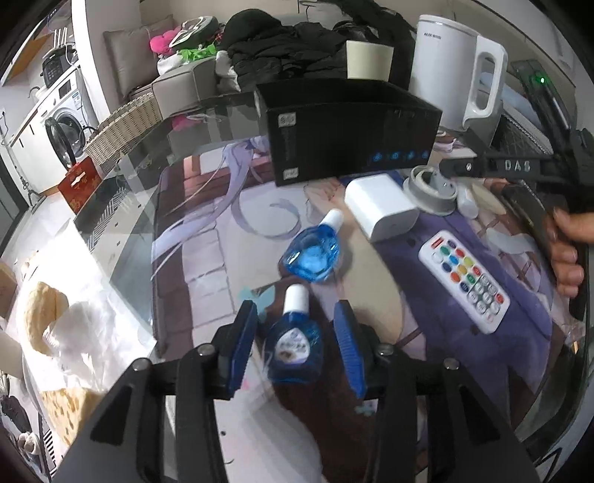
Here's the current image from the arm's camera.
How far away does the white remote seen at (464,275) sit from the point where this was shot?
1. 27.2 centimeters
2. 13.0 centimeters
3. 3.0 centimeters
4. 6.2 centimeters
2
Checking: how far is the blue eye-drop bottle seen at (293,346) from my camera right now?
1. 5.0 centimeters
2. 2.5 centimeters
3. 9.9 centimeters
3
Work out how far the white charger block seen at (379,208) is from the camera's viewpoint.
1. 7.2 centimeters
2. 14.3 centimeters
2
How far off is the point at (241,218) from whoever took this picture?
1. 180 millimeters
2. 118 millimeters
1
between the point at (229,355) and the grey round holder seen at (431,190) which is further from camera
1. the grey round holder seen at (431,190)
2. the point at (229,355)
1
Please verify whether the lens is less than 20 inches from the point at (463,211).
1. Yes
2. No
1
